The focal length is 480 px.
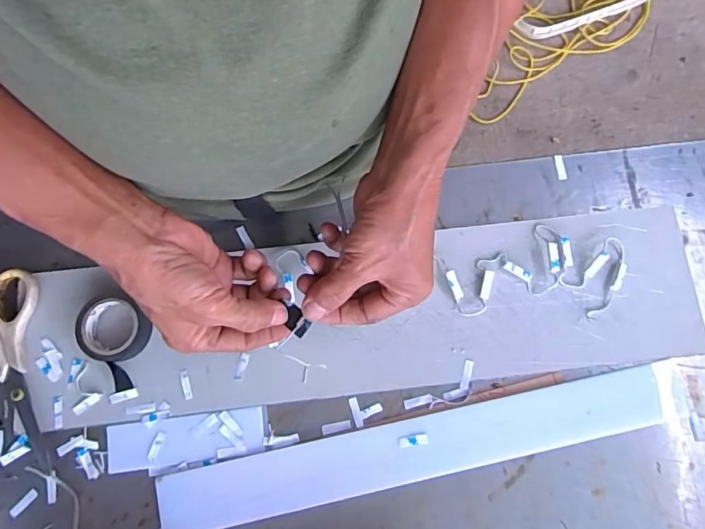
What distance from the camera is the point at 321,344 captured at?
16.64 inches

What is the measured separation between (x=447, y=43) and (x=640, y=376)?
0.332 m

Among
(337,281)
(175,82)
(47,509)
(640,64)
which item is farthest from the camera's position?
(640,64)

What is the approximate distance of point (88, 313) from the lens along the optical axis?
0.415 meters

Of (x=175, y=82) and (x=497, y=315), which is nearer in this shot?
(x=175, y=82)

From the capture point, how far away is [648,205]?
1.505ft

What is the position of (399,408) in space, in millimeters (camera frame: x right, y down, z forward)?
(41, 126, 419)

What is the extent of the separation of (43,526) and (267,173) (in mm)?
356

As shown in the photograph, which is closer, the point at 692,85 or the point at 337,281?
the point at 337,281

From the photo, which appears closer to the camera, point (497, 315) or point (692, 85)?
point (497, 315)

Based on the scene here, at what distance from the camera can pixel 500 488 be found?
40.8 cm

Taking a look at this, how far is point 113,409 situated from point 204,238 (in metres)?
0.188

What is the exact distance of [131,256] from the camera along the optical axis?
0.298 metres

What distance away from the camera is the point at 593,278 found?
435 millimetres

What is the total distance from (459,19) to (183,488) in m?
0.412

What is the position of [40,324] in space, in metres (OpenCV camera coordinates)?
(-0.277, 0.053, 0.426)

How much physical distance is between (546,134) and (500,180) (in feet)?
3.251

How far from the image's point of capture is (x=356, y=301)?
364 mm

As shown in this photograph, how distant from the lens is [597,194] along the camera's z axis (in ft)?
1.508

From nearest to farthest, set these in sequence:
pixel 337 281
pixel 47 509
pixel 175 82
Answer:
pixel 175 82 < pixel 337 281 < pixel 47 509

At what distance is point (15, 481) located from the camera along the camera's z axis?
40.8cm

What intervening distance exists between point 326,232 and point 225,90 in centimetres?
14.1

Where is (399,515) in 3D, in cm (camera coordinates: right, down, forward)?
(4.0, 21.1, 40.5)
